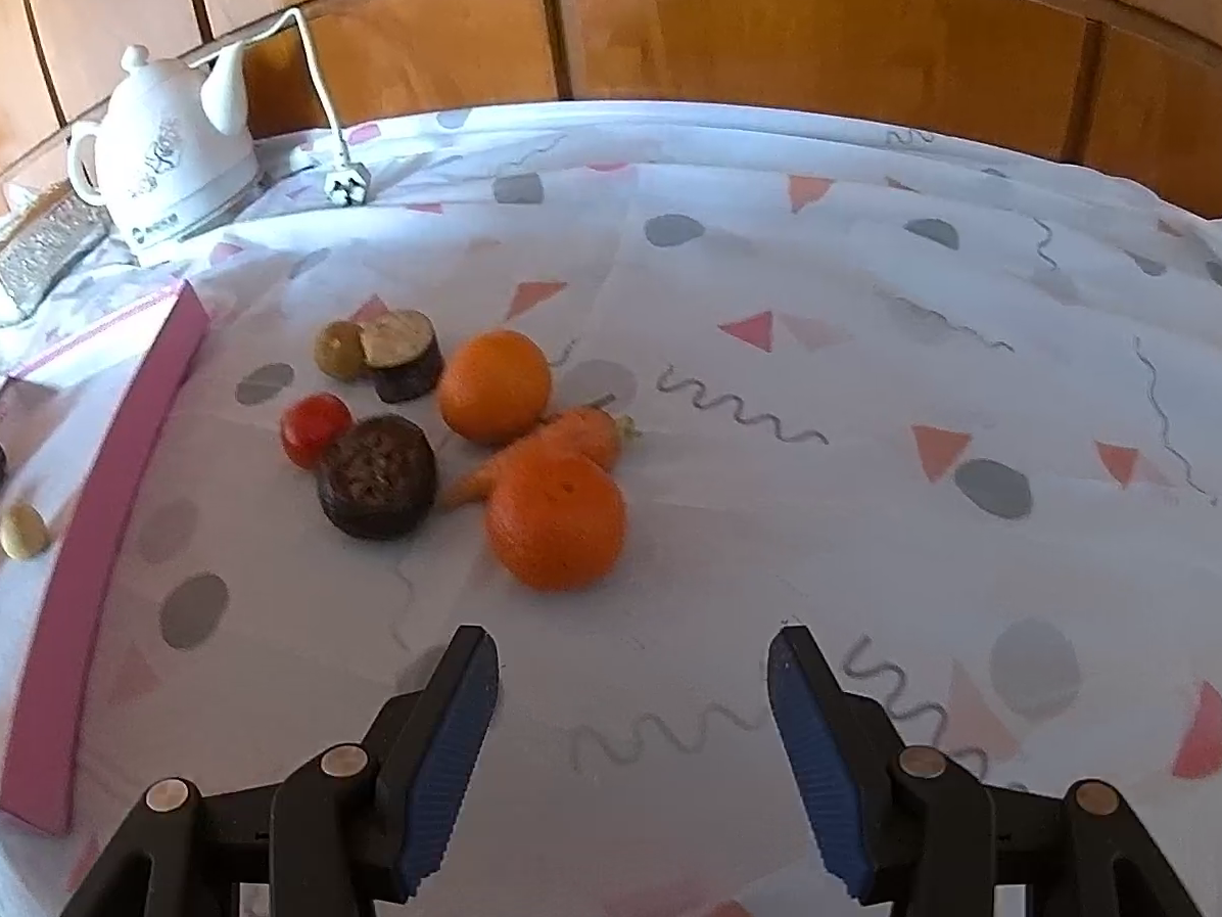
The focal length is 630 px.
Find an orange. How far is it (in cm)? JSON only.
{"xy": [556, 516], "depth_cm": 15.9}
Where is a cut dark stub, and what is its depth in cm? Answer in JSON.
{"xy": [397, 341], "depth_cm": 22.9}
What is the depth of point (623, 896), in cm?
11.8
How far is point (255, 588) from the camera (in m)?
0.179
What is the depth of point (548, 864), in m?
0.124
